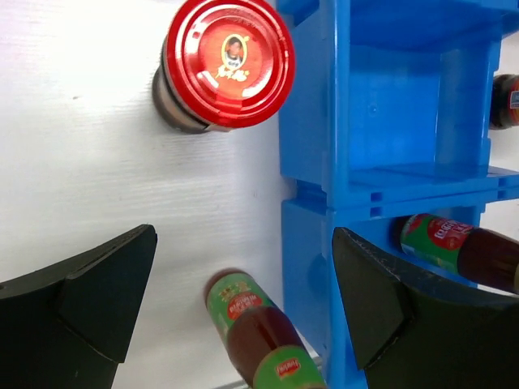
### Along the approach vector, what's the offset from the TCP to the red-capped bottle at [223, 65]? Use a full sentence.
Along the gripper's pointing direction, the red-capped bottle at [223, 65] lies ahead of the fingertips by 2.5 inches.

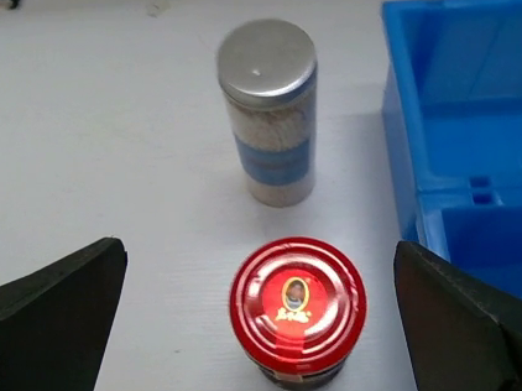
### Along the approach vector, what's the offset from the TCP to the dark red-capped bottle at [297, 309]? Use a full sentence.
Along the gripper's pointing direction, the dark red-capped bottle at [297, 309] lies ahead of the fingertips by 0.8 inches.

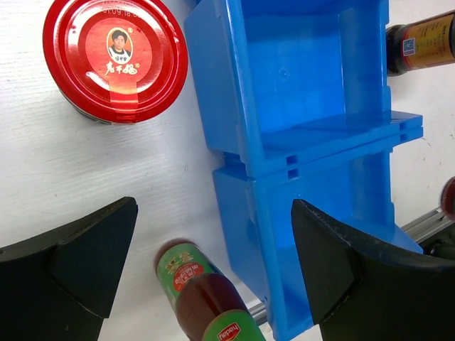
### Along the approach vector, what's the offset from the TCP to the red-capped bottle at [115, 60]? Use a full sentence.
Along the gripper's pointing direction, the red-capped bottle at [115, 60] lies ahead of the fingertips by 1.6 inches.

